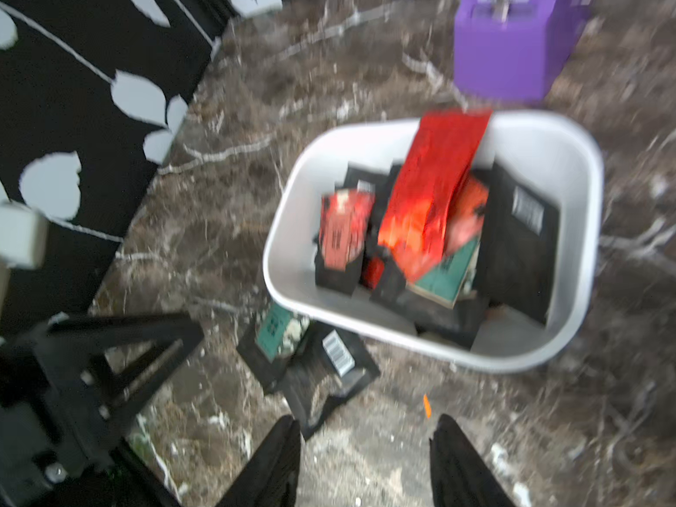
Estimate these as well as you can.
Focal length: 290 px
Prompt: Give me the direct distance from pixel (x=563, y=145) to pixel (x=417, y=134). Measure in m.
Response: 0.101 metres

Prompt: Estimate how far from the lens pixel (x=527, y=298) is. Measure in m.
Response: 0.188 metres

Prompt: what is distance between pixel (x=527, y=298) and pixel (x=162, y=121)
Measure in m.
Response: 0.692 metres

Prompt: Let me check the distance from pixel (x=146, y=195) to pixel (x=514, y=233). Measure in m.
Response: 0.620 metres

